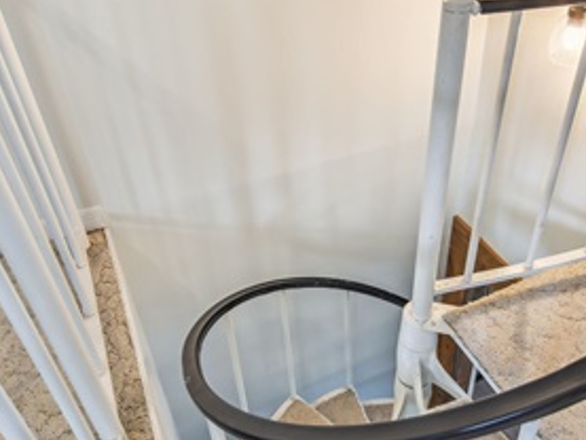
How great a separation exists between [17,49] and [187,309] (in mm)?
1278

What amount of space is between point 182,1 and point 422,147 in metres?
1.22

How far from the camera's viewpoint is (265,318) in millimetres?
2797

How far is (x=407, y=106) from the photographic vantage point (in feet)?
7.50

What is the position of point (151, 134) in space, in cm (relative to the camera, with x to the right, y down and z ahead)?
(-51, -32, 203)

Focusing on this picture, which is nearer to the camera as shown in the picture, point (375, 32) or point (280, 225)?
point (375, 32)

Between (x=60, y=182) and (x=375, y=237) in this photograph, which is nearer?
(x=60, y=182)

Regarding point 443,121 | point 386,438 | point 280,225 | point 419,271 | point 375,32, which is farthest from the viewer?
point 280,225

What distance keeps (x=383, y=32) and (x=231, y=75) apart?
63 centimetres

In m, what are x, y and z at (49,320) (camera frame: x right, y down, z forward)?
(-0.40, 0.17, 0.95)

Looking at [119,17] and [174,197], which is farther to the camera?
[174,197]

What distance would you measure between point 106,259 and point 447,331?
123 cm

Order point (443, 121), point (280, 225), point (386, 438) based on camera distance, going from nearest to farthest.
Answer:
point (386, 438) → point (443, 121) → point (280, 225)

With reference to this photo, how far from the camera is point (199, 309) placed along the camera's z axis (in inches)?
100

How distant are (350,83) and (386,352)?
187cm

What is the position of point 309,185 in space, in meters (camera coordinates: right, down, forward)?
(0.09, -0.16, 2.38)

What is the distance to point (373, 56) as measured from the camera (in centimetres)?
211

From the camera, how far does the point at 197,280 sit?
246 cm

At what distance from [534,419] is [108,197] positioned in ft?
5.75

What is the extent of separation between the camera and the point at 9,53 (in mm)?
1461

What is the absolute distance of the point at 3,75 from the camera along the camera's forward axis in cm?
127

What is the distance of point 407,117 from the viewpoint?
231cm

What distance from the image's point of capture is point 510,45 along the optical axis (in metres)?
1.22
